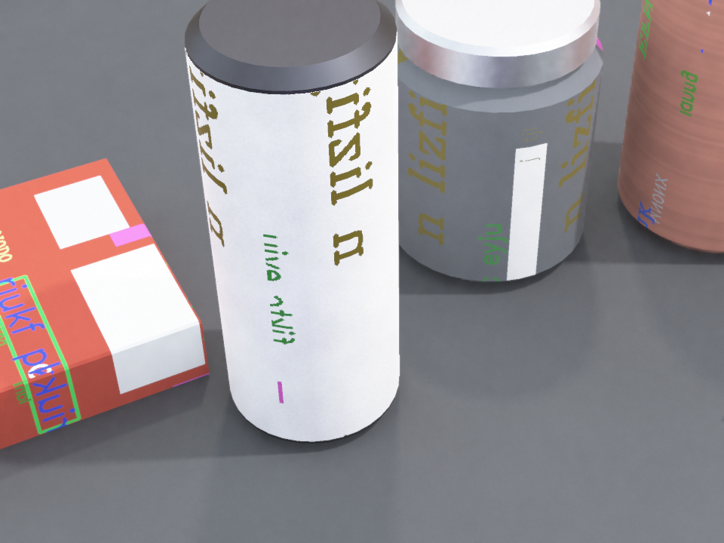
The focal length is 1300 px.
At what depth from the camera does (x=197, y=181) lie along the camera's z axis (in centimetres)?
49.2

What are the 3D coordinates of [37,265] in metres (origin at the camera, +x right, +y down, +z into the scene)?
(-0.105, -0.002, 0.421)

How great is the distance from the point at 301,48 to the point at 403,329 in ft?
0.467

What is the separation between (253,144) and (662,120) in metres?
0.167

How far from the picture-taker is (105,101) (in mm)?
534

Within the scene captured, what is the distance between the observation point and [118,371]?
0.397 meters

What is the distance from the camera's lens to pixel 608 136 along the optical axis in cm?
50.8

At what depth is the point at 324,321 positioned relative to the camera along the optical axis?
0.356 m

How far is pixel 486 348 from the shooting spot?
0.423 meters

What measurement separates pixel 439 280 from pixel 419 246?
0.015 meters

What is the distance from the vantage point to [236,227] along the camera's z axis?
340mm

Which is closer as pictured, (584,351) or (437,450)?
(437,450)

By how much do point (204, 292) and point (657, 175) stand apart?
15.9 centimetres

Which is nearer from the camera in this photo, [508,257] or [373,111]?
[373,111]

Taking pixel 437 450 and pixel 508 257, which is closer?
pixel 437 450

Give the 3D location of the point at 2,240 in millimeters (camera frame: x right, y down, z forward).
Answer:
(-119, -10, 431)

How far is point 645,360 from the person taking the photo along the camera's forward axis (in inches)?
16.42
